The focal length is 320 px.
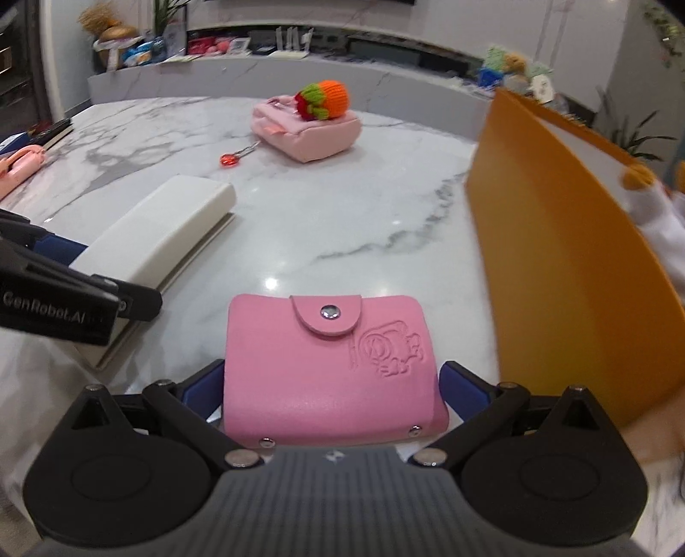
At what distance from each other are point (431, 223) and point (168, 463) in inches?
9.95

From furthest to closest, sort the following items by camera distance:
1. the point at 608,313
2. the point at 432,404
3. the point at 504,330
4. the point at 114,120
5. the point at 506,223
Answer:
the point at 114,120
the point at 506,223
the point at 504,330
the point at 432,404
the point at 608,313

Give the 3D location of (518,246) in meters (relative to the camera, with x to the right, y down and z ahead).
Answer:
(0.110, -0.026, 0.171)

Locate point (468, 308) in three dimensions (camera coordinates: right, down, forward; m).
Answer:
(0.087, 0.012, 0.200)

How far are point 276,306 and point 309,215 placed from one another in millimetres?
127

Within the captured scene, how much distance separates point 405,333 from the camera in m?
0.133

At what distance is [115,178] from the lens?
266 millimetres

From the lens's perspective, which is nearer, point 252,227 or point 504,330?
point 504,330

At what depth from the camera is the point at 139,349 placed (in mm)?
151

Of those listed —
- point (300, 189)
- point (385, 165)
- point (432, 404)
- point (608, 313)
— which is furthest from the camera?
point (385, 165)

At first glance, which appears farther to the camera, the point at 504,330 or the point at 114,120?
the point at 114,120

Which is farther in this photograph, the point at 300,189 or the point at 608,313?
the point at 300,189

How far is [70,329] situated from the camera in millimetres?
86

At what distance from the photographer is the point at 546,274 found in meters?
0.136

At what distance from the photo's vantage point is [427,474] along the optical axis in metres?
0.050

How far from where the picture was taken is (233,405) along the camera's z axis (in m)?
0.109

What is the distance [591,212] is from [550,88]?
1806mm

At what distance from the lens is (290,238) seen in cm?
22.4

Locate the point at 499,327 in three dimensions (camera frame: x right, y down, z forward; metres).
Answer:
(0.100, 0.023, 0.180)

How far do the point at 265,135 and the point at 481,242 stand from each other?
23.1cm

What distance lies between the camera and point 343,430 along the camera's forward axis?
0.111 m

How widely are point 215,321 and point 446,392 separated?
0.413ft

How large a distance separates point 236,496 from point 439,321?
0.166m
